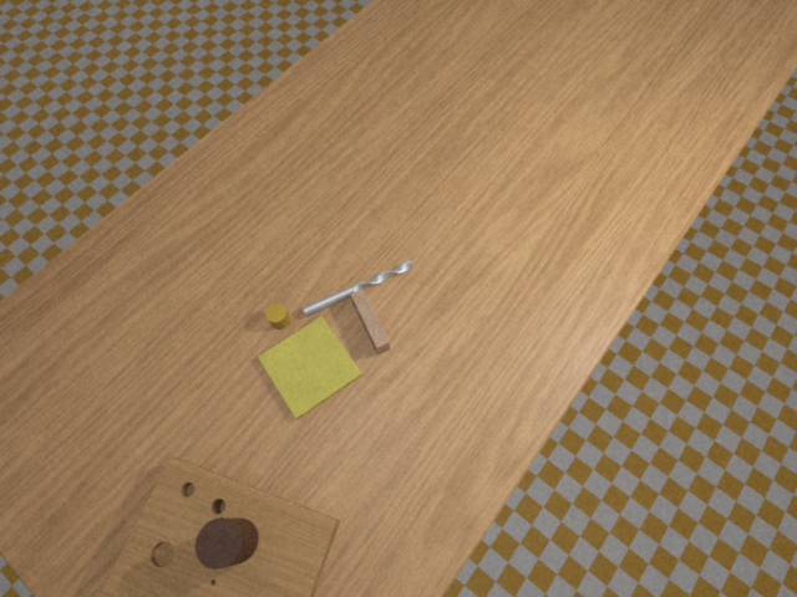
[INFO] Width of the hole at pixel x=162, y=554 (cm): 1.9
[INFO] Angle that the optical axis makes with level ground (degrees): 66
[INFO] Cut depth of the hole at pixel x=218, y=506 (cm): 2.3
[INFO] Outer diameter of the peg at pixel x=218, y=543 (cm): 3.5
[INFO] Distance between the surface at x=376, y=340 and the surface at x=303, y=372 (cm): 8.0
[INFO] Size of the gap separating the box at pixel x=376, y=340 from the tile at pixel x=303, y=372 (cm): 2.4
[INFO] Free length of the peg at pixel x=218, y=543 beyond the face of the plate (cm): 4.7
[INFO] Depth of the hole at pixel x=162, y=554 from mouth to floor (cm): 0.8
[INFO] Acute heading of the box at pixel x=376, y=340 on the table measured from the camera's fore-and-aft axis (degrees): 24
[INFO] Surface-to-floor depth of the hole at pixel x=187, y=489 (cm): 1.2
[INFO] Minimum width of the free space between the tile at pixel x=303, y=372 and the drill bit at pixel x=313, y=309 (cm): 0.7
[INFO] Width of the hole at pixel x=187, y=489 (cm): 1.2
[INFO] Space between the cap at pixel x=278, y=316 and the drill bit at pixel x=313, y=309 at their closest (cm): 1.4
